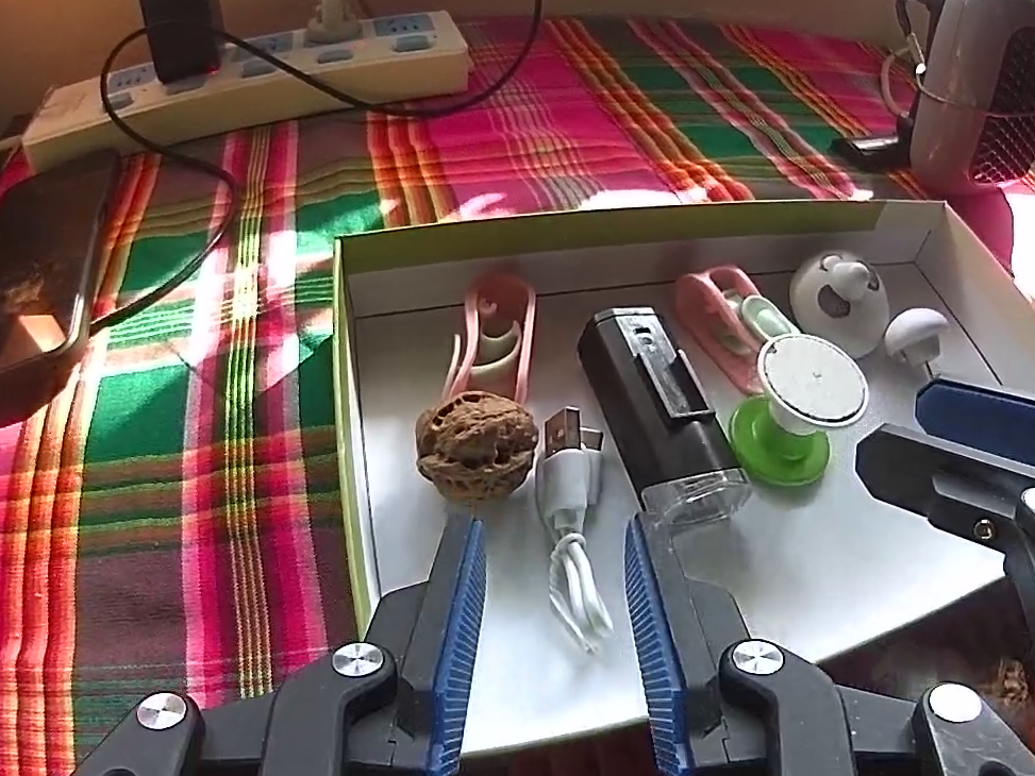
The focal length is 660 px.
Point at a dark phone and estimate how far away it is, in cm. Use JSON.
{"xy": [17, 327], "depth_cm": 18.2}
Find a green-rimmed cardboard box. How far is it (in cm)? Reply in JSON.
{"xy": [827, 567], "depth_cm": 16.6}
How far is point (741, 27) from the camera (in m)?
0.457
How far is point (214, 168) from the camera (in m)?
0.272
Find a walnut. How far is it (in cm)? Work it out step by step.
Location: (478, 438)
Opposite edges: (416, 445), (535, 445)
Size in pixels = 535 - 416 = 119 px
Actual size ~ 3.0 cm
Depth = focal length * actual size / size in pixels = 660 * 3.0 / 119 = 16.6 cm
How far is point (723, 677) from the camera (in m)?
0.076
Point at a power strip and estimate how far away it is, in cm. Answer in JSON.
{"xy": [401, 53], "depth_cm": 30.7}
